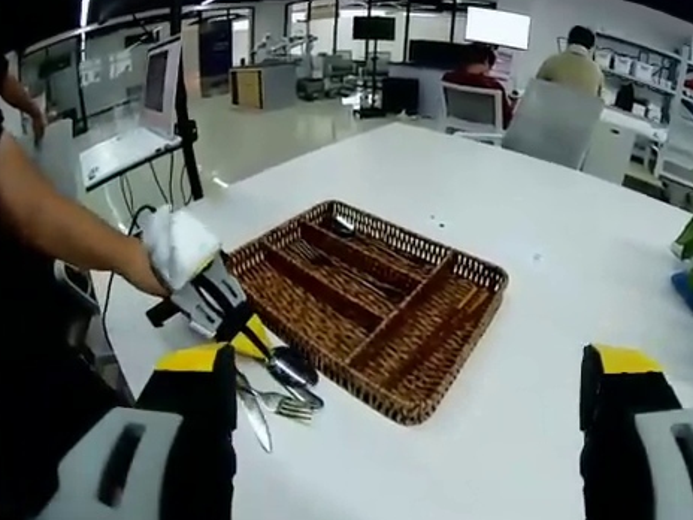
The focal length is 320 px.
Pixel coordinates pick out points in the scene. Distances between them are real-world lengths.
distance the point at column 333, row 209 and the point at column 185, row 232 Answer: approximately 0.346 m
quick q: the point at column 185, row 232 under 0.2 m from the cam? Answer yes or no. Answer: no
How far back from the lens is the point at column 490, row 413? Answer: approximately 0.307 m
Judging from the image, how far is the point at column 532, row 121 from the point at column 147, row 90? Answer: approximately 1.577 m
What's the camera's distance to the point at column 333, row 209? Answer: approximately 0.599 m
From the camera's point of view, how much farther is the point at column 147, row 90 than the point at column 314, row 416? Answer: approximately 0.383 m
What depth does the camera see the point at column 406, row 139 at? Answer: approximately 1.044 m
